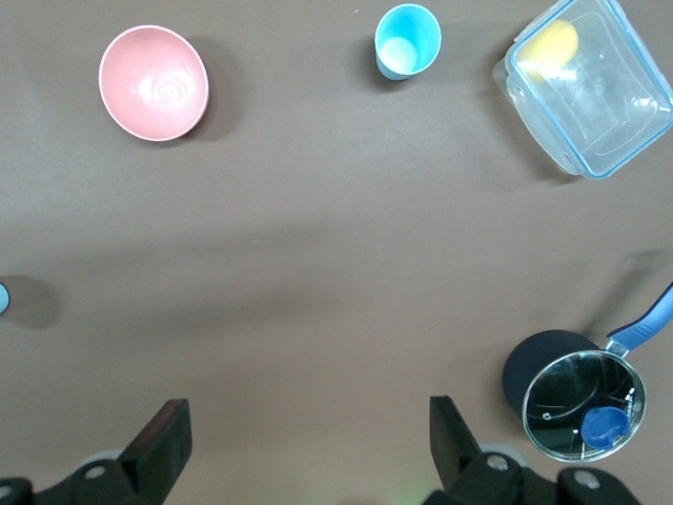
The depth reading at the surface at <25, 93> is 55.6 cm.
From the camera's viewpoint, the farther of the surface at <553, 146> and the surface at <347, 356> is the surface at <347, 356>.
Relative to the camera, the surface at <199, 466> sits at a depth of 67.9 cm.
